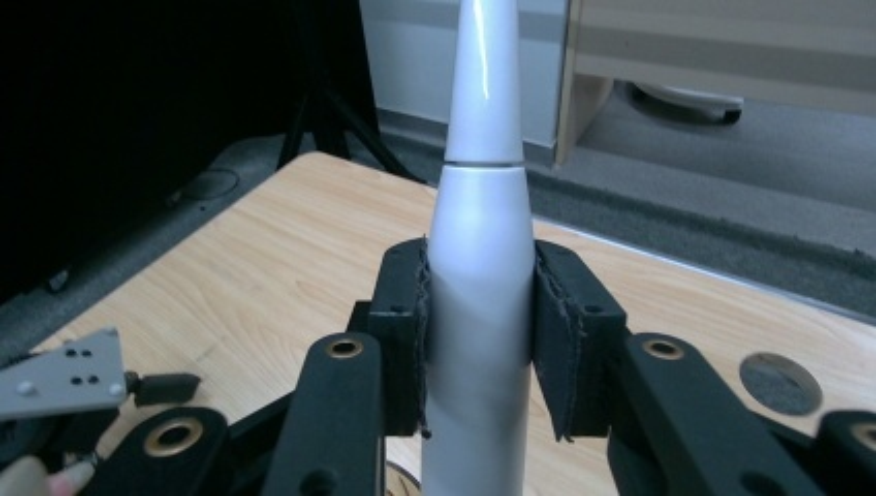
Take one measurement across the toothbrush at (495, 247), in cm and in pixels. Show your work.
True span ≈ 2.1 cm
Edges: (428, 246), (533, 249)
Span in the image = √((533 − 428)² + (249 − 246)²) = 105 px
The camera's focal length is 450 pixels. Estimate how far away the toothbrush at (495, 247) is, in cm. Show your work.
Depth = focal length × true span ÷ span in the image = 450 × 2.1 ÷ 105 = 9.0 cm
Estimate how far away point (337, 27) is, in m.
1.338
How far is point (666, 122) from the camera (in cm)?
161.0
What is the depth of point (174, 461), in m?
0.052
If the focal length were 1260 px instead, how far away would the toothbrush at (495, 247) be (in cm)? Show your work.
Depth = focal length × true span ÷ span in the image = 1260 × 2.1 ÷ 105 = 25.2 cm
